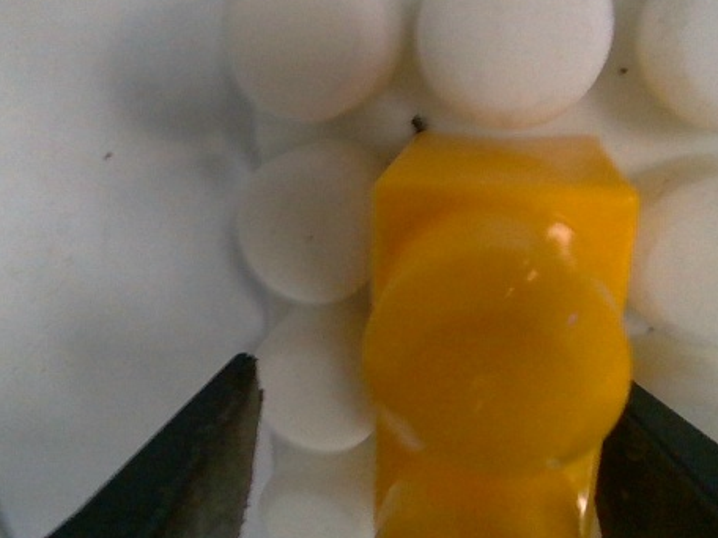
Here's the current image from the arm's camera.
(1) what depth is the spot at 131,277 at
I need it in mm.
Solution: 149 millimeters
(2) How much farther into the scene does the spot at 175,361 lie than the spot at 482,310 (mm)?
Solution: 89 millimeters
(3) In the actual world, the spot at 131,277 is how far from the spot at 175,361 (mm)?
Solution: 23 millimeters
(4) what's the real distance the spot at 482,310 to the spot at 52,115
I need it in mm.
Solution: 115 millimeters
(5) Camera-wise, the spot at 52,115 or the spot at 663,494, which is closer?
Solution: the spot at 663,494
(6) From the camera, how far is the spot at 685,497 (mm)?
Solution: 73 millimeters
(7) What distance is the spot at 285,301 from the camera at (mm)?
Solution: 120 millimeters
